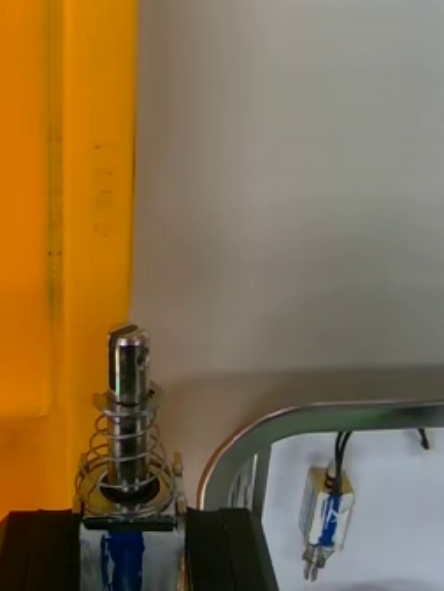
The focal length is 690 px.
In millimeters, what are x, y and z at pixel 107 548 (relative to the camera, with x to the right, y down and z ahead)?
(-16, 34, 97)

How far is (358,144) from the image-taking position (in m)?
0.239

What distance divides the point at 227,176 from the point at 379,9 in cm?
7.3

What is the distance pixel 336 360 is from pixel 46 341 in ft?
0.362

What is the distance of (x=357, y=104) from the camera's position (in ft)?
0.764

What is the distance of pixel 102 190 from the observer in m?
0.158

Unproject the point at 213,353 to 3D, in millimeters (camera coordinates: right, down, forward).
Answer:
(-4, 21, 264)

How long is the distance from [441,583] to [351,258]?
6.70 inches

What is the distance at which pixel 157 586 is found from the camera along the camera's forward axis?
9.9 cm

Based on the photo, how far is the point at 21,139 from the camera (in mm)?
212

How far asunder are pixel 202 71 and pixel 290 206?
0.057m

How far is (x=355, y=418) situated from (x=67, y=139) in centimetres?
14.8

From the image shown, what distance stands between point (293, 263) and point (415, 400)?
62 mm

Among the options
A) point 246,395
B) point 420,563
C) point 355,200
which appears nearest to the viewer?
point 355,200

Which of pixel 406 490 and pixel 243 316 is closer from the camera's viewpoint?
pixel 243 316

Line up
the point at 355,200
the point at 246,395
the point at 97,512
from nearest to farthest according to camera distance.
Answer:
the point at 97,512
the point at 355,200
the point at 246,395

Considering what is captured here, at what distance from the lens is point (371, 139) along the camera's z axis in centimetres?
24.0

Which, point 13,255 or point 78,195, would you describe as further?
point 13,255

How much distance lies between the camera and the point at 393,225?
0.841 feet

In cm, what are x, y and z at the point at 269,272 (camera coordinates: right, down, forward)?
(1.7, -0.9, 25.4)

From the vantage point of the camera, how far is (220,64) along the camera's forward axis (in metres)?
0.217

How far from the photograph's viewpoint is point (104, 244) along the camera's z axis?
0.164 m

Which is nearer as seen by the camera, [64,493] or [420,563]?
[64,493]
